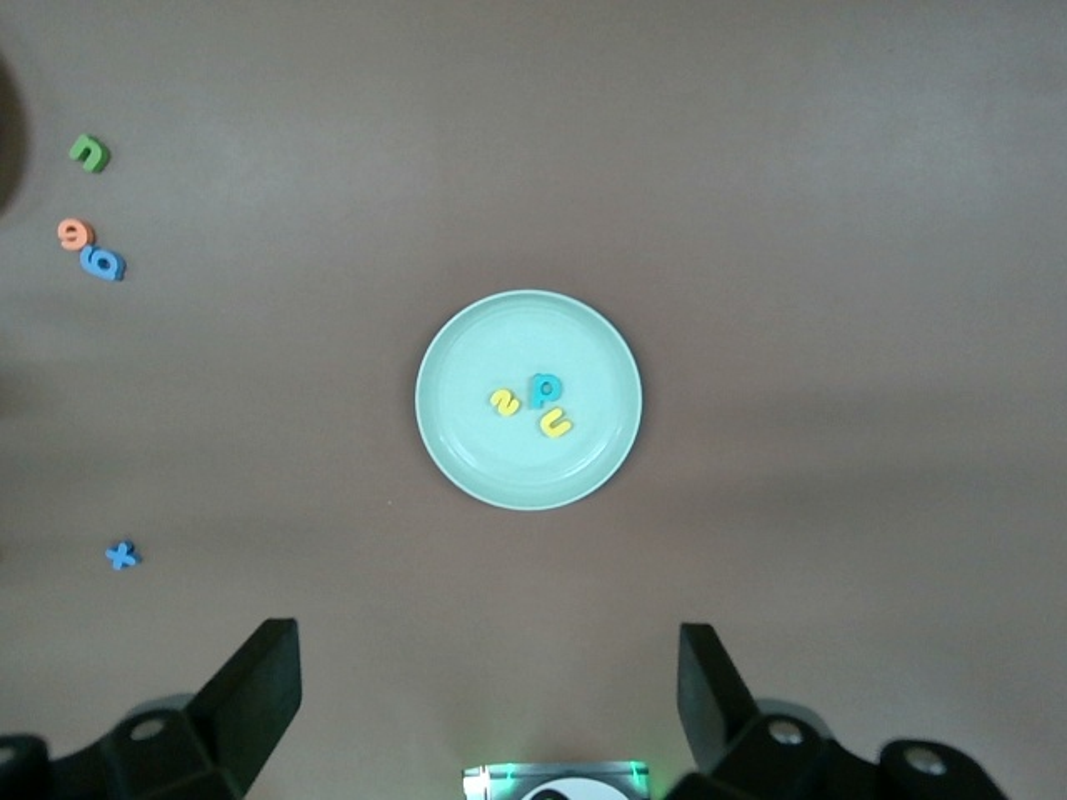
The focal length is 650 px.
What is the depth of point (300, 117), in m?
0.54
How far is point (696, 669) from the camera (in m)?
0.13
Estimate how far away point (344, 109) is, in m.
0.54
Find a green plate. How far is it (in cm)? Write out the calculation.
Position in the image: (484, 469)
Edge pixels: (415, 400), (642, 400)
Apparent span = 642 - 415 = 227 px
True span ≈ 20.0 cm
Distance from the camera = focal length · true span / apparent span = 650 · 20.0 / 227 = 57.3 cm
